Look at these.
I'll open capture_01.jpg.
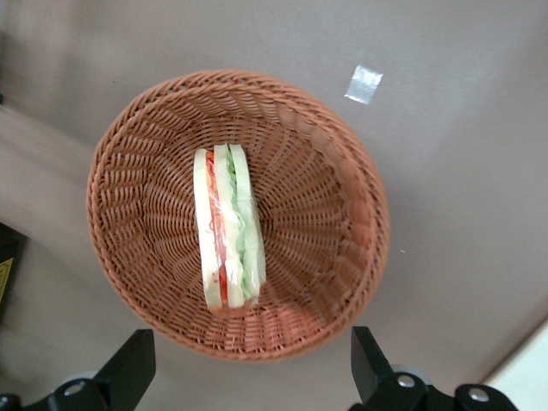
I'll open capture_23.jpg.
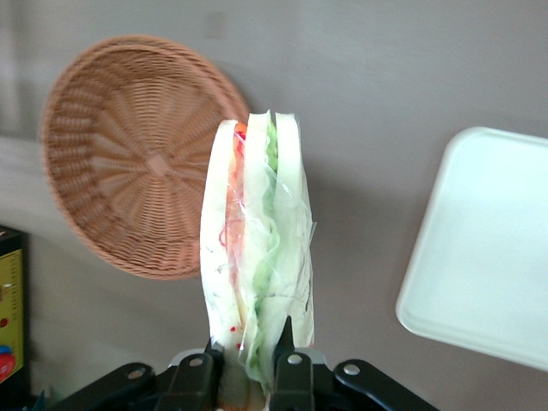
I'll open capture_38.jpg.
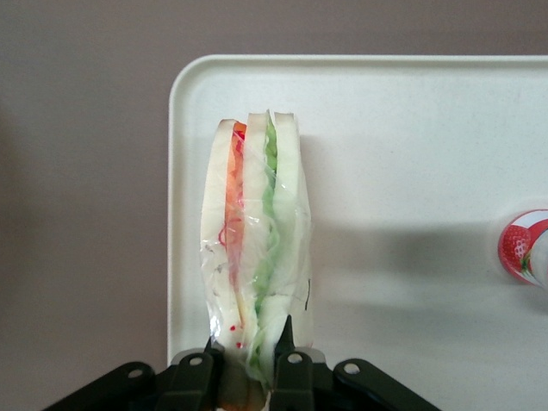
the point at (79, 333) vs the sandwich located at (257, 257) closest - The sandwich located at (257, 257)
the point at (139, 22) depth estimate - 0.249 m
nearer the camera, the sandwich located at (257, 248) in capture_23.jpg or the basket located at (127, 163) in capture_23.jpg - The sandwich
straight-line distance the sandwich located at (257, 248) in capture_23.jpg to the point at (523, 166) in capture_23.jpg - 0.369 m
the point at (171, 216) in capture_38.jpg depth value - 0.247 m
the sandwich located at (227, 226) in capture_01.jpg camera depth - 0.283 m
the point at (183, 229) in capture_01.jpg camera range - 0.372 m
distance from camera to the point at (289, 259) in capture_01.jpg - 0.365 m
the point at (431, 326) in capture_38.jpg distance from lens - 0.231 m
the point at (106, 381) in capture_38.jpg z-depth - 0.102 m
